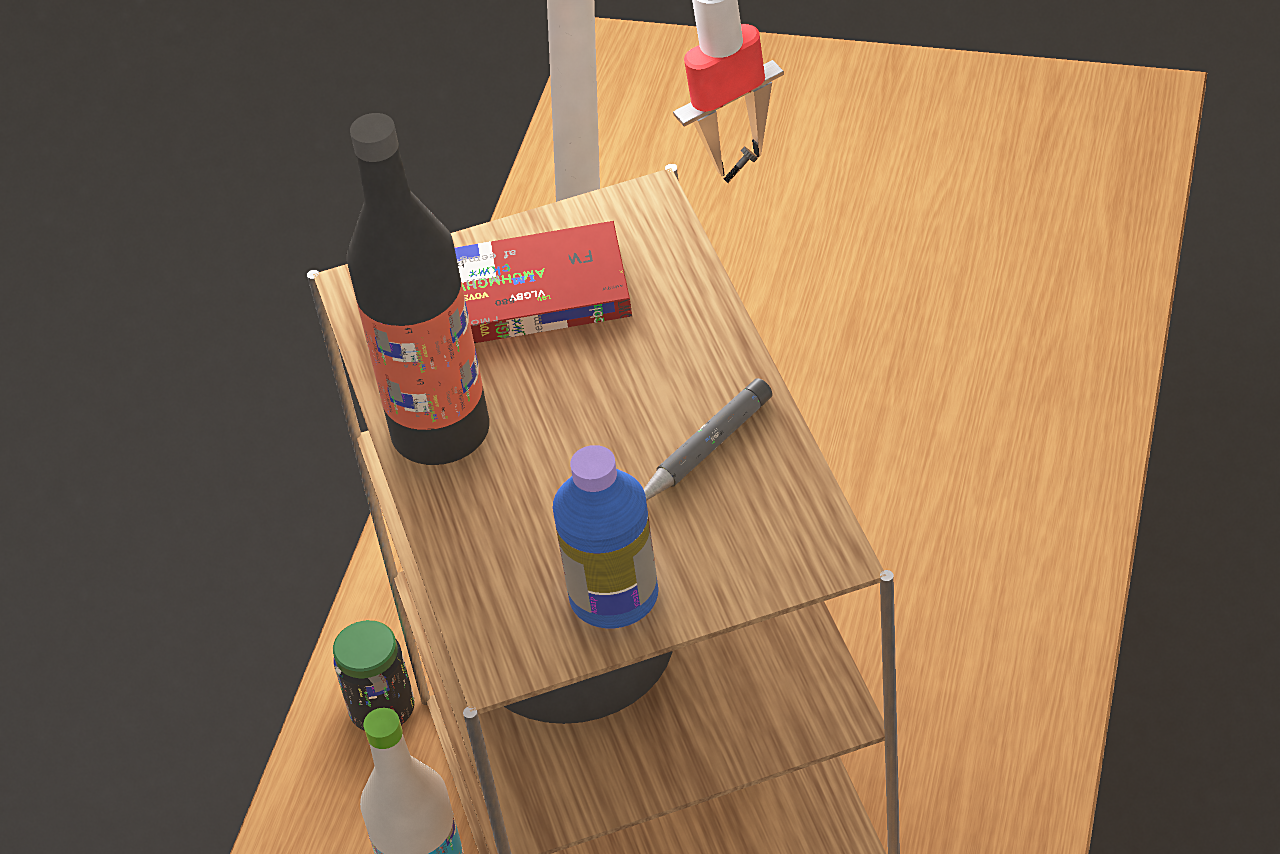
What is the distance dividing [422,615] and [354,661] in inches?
14.21

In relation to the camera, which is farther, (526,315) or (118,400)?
(118,400)

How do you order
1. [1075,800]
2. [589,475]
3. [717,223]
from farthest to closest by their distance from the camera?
1. [717,223]
2. [1075,800]
3. [589,475]

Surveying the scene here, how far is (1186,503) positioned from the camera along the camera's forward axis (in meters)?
3.530

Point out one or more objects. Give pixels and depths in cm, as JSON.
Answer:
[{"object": "bottle", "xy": [404, 796], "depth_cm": 210.2}]

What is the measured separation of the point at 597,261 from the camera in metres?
1.951

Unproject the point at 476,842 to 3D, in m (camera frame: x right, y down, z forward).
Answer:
(-0.153, 0.389, 2.320)

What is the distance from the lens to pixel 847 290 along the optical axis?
2764 mm

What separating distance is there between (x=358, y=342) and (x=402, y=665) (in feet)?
1.720

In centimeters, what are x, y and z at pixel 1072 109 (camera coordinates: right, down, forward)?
(51.2, -37.6, 293.0)

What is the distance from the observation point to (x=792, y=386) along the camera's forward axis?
2.675 meters

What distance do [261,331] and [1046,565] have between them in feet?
5.865

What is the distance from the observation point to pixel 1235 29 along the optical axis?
4.202 m

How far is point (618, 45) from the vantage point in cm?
308.4

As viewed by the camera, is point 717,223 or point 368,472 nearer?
point 368,472

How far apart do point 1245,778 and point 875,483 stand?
93.1 cm

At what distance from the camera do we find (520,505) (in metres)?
1.817

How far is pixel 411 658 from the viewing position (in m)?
2.381
